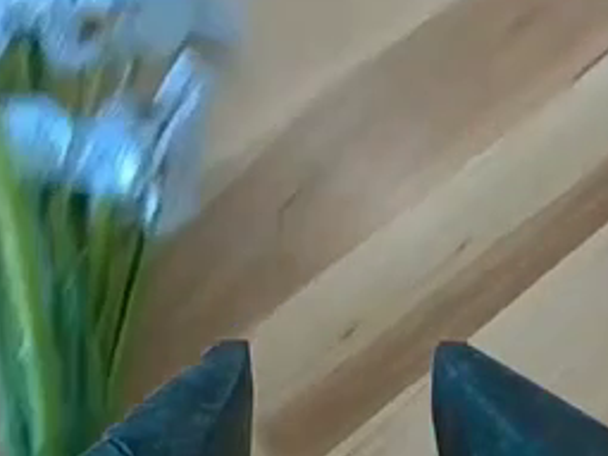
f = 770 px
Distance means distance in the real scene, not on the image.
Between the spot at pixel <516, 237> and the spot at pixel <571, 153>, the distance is 3.4 centimetres.
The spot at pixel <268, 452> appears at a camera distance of 22.6 centimetres.
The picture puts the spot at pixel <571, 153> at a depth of 25.7 centimetres.
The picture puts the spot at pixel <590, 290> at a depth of 25.6 centimetres.
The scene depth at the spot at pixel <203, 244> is 22.5 centimetres.
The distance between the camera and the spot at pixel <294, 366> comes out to 23.0 centimetres.
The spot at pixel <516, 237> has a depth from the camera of 25.0 centimetres.
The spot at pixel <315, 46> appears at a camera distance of 23.8 centimetres.
